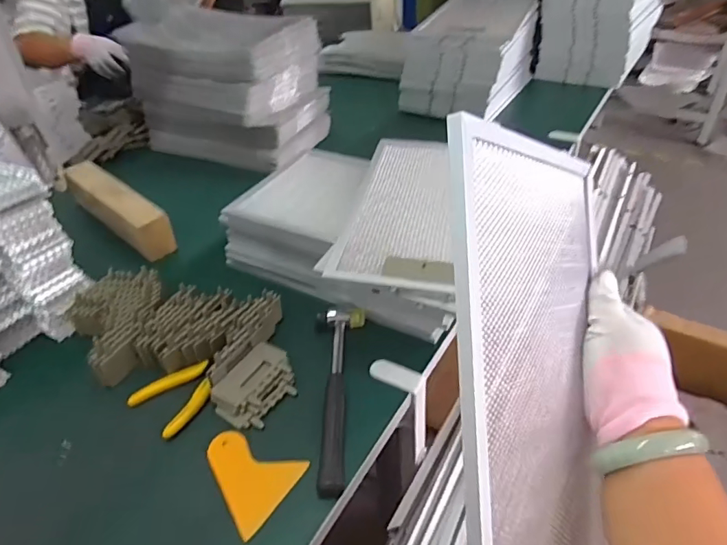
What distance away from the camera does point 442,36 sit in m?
1.014

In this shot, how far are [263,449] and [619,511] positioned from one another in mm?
324

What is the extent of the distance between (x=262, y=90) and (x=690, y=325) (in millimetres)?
872

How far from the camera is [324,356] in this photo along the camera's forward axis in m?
0.596

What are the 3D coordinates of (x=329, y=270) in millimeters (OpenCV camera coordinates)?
(-36, -2, 535)

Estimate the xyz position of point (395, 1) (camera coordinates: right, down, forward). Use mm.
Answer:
(94, -796, 1464)

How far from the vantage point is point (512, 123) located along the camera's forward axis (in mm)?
1299

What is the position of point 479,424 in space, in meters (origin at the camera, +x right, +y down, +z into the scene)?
(0.062, 0.080, 0.264)

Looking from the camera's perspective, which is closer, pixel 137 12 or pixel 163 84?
pixel 163 84

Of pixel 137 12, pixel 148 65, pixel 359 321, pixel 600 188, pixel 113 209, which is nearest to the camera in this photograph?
pixel 359 321

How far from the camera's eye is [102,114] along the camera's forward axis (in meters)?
1.062

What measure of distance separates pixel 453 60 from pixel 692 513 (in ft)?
3.039

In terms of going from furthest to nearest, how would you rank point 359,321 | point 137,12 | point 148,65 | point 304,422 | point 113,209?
point 137,12, point 148,65, point 113,209, point 359,321, point 304,422

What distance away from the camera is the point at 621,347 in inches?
13.74

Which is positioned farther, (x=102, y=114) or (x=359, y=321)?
(x=102, y=114)

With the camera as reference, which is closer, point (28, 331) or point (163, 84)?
point (28, 331)

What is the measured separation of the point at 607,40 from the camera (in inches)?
44.67

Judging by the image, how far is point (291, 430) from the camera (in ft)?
1.720

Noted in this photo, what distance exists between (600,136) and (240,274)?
90.56 inches

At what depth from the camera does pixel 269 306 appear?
610mm

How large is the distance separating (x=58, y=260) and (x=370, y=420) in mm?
429

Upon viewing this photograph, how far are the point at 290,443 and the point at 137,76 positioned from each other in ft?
2.799

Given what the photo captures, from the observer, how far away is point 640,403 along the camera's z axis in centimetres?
33.7
